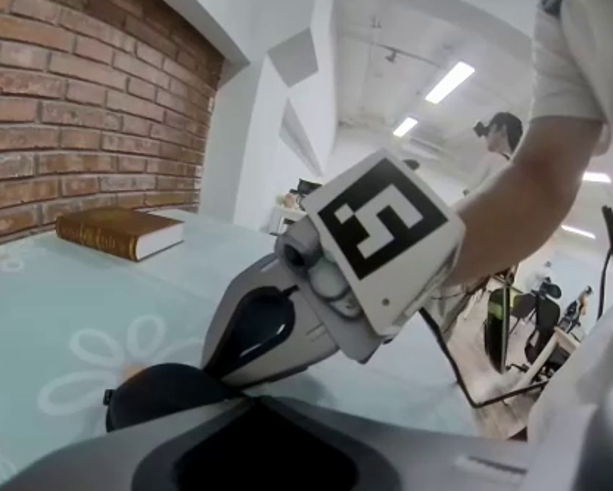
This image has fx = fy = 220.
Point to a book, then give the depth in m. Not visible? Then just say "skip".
(121, 233), 0.28 m
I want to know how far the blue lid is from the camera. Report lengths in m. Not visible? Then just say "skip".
skip
